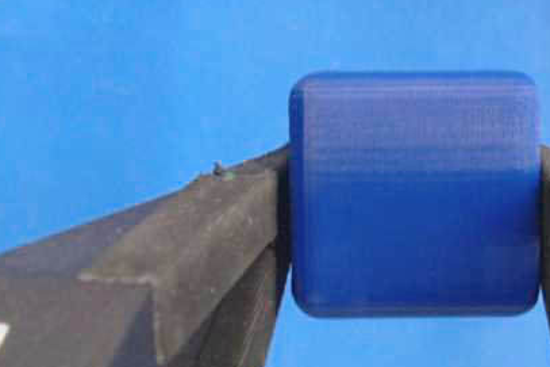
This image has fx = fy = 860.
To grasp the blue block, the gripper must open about 40 mm.
